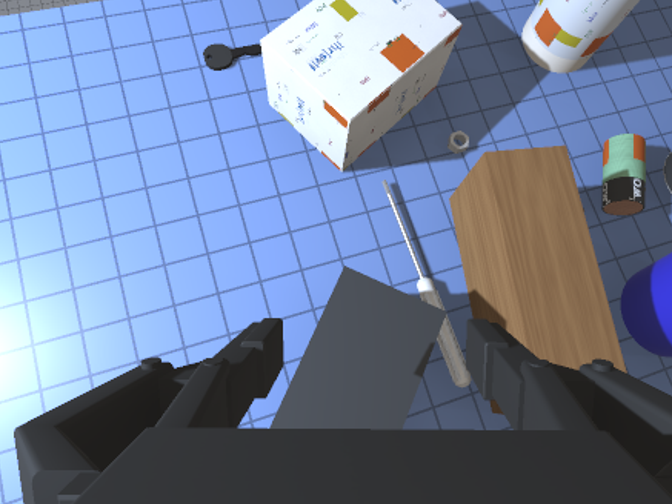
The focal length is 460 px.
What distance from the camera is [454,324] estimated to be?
28.5 centimetres

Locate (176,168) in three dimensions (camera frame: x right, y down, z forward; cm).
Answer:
(-10.2, -5.3, 30.4)

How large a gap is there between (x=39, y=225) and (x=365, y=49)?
0.22 metres

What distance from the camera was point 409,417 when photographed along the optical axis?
268 mm

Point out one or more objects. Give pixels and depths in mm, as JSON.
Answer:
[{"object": "battery", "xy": [623, 174], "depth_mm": 296}, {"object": "block", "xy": [362, 358], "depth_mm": 204}, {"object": "nut", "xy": [462, 139], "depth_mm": 320}, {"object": "key", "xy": [226, 54], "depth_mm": 326}, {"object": "box", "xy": [357, 59], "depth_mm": 262}, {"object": "screwdriver", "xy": [432, 295], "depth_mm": 279}]

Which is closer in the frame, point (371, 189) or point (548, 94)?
point (371, 189)

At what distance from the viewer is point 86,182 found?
298 millimetres

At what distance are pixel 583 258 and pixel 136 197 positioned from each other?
265 millimetres

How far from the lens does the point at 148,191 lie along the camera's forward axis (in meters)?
0.30

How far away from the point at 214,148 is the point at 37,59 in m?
0.13

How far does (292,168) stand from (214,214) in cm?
5.9

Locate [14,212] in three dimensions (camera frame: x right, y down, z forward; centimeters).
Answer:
(-19.3, -2.3, 29.0)

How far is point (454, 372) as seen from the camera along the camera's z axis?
26.8 cm

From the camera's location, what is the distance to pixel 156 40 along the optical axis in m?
0.33

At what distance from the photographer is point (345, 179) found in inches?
12.16

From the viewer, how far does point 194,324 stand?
277 millimetres
